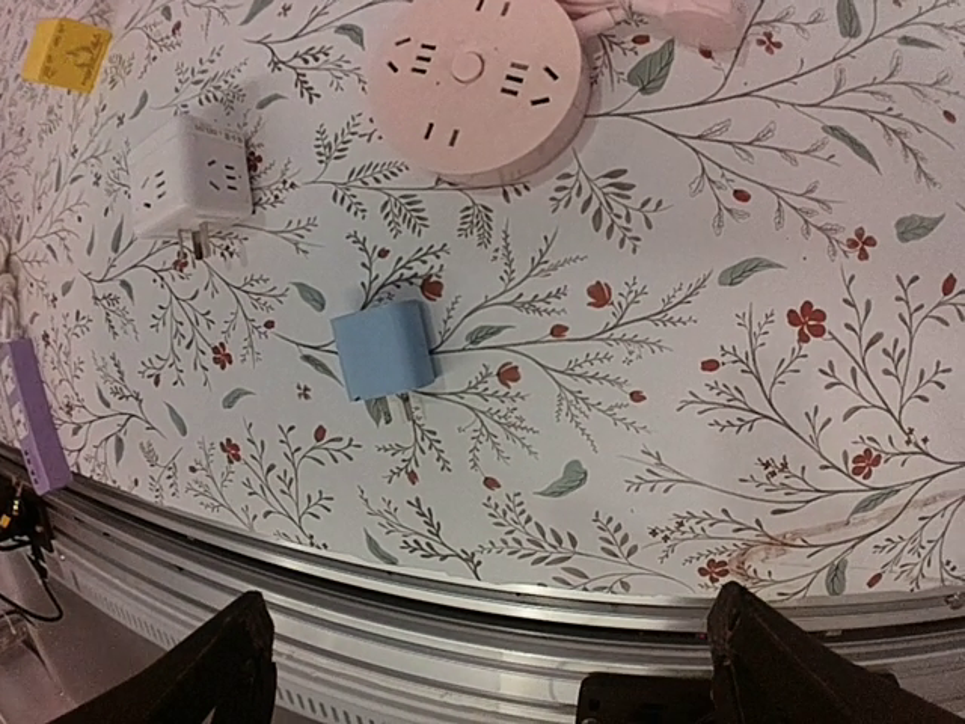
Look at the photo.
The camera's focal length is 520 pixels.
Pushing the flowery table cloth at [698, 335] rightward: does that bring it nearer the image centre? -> no
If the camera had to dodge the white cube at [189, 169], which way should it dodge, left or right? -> right
